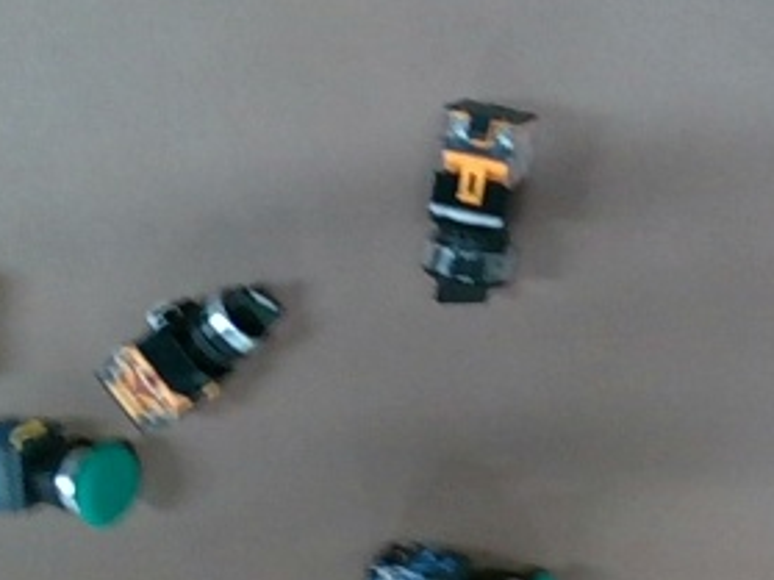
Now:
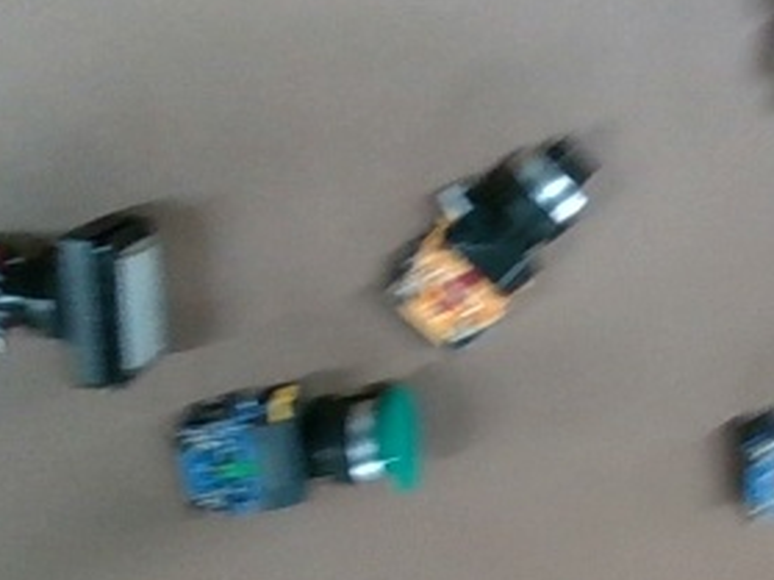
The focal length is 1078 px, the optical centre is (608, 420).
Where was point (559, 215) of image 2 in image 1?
[233, 343]
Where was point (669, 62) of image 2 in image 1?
[353, 244]
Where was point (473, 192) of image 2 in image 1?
[171, 312]
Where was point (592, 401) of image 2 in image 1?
[274, 496]
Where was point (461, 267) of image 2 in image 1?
[147, 366]
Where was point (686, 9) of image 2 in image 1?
[369, 207]
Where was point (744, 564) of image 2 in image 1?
out of view
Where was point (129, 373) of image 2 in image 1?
out of view
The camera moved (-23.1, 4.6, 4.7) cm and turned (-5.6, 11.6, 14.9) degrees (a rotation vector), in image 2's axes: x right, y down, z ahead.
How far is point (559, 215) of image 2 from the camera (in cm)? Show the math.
In image 1: (233, 343)
Lens distortion: small
Corrected for the turn = (233, 343) rotated by (5.6, -11.6, -14.9) degrees = (-59, 365)
Parallax in x = -59 - 559 = -618 px
Pixels from centre = -59 - 608 = -667 px
Depth = (focal length * move right - pixels from centre * move ahead) / parallax = (1078 * (-23.1) - (-667) * 4.7) / (-618) = (-24901.8 - (-3134.9)) / (-618) = -21766.9 / (-618) = 35.2 cm
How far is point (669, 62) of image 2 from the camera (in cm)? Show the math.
In image 1: (353, 244)
Lens distortion: small
Corrected for the turn = (353, 244) rotated by (5.6, -11.6, -14.9) degrees = (46, 226)
Parallax in x = 46 - 669 = -623 px
Pixels from centre = 46 - 608 = -562 px
Depth = (focal length * move right - pixels from centre * move ahead) / parallax = (1078 * (-23.1) - (-562) * 4.7) / (-623) = (-24901.8 - (-2641.4)) / (-623) = -22260.4 / (-623) = 35.7 cm
